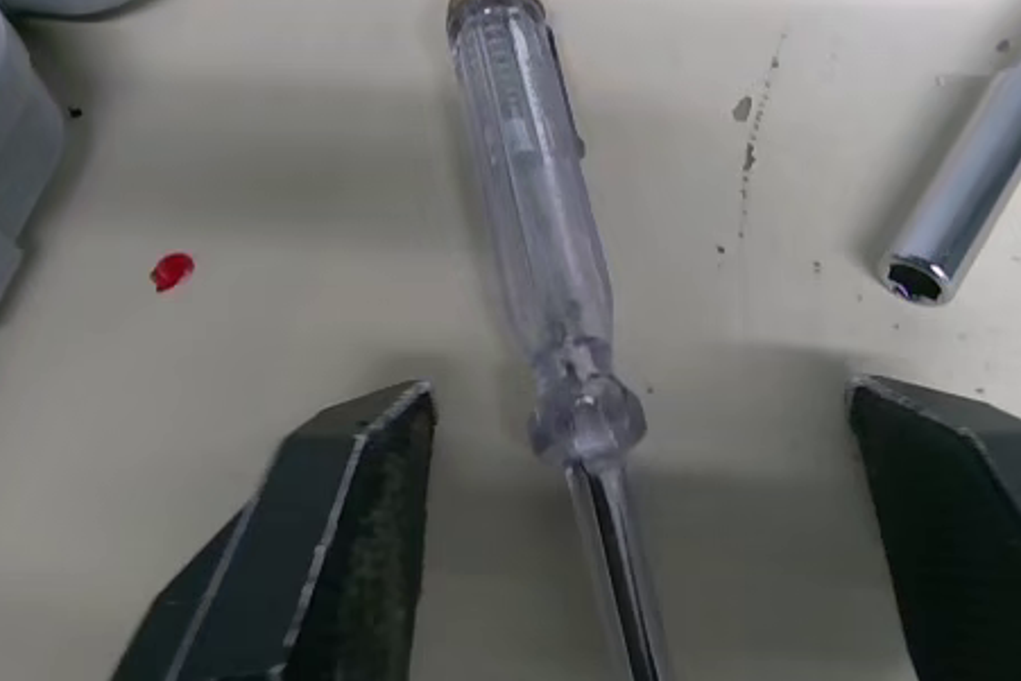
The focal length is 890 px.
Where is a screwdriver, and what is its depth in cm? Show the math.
Location: (587, 424)
Opposite edges: (532, 447), (643, 424)
Apparent size = sqrt((643 - 532)^2 + (447 - 424)^2) = 113 px
True size ≈ 1.3 cm
Depth = focal length * true size / apparent size = 890 * 1.3 / 113 = 10.2 cm
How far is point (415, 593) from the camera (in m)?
0.095
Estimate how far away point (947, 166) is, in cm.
10.8
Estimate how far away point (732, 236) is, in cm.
11.4
